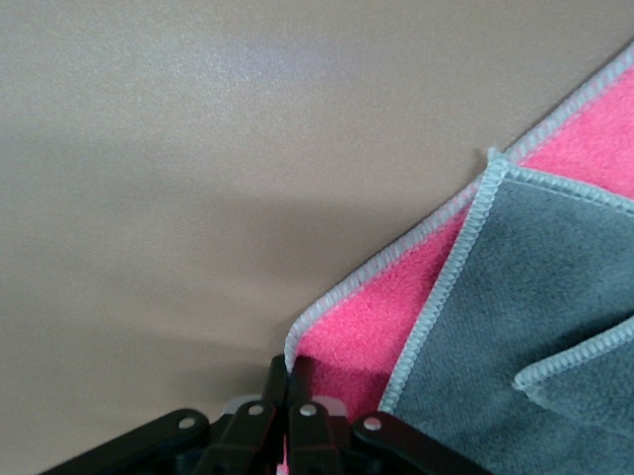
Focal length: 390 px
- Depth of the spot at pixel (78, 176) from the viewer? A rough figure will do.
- around 15 cm
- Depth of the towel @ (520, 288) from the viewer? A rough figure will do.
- around 14 cm
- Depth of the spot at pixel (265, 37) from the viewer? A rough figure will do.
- around 14 cm
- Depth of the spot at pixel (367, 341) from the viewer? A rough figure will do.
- around 15 cm
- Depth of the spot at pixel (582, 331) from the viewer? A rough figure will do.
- around 14 cm
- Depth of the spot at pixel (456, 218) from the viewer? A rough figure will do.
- around 14 cm
